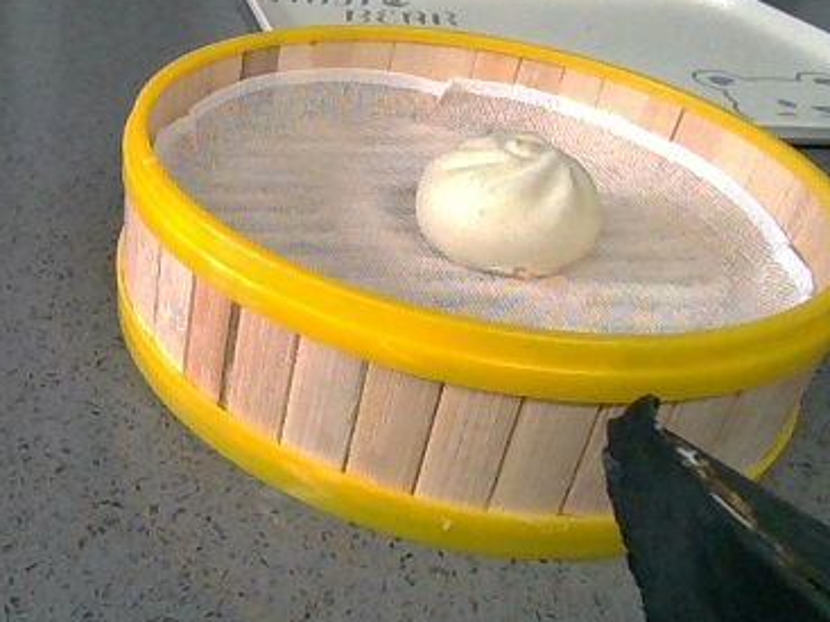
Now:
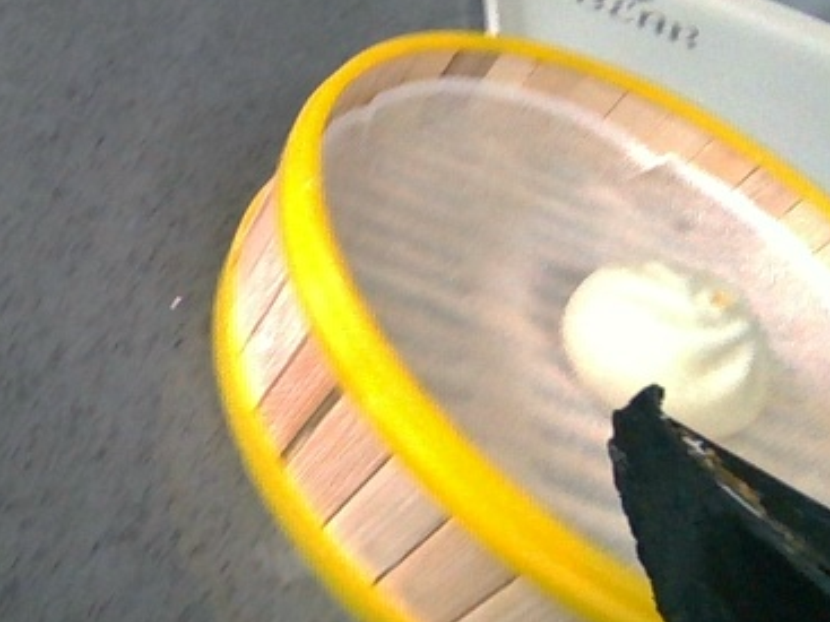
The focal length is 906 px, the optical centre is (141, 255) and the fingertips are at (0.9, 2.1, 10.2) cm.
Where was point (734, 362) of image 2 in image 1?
[558, 183]
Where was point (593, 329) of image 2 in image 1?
[437, 206]
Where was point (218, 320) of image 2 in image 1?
[127, 329]
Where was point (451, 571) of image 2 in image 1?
[392, 412]
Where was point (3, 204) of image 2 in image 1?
out of view
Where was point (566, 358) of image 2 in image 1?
[432, 246]
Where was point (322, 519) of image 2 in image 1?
[275, 434]
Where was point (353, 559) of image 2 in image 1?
[316, 456]
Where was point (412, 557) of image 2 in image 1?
[359, 419]
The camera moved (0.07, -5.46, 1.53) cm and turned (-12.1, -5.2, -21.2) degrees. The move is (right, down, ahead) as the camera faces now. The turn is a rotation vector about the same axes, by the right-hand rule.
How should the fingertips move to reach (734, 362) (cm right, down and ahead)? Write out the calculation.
Match in image 1: (558, 183)
Lens distortion: small
Without the rotation = (558, 183) rotated by (12.1, 5.2, 21.2) degrees = (705, 167)
Parallax in y = 167 - 362 = -195 px
Pixels from centre = 167 - 255 = -88 px
Depth = (focal length * move down - pixels from centre * move ahead) / parallax = (906 * (-5.46) - (-88) * 1.53) / (-195) = (-4946.76 - (-134.64)) / (-195) = -4812.12 / (-195) = 24.7 cm
Right of the camera ~ 16.4 cm
Down from the camera ~ 3.0 cm
From the fingertips = (right, down, depth) - fingertips = (16.4, 3.0, 24.7) - (0.9, 2.1, 10.2) = (15.5, 0.9, 14.5) cm
If I closed now, would that point be between the fingertips? no
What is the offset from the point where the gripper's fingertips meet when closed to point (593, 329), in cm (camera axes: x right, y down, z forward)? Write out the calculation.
Match in image 1: (437, 206)
Lens distortion: small
Without the rotation = (437, 206) rotated by (12.1, 5.2, 21.2) degrees = (571, 143)
Parallax in y = 143 - 329 = -186 px
Pixels from centre = 143 - 255 = -112 px
Depth = (focal length * move down - pixels from centre * move ahead) / parallax = (906 * (-5.46) - (-112) * 1.53) / (-186) = (-4946.76 - (-171.36)) / (-186) = -4775.4 / (-186) = 25.7 cm
Right of the camera ~ 13.0 cm
Down from the camera ~ 2.1 cm
From the fingertips = (right, down, depth) - fingertips = (13.0, 2.1, 25.7) - (0.9, 2.1, 10.2) = (12.1, 0.0, 15.5) cm
If I closed now, would that point be between the fingertips? no
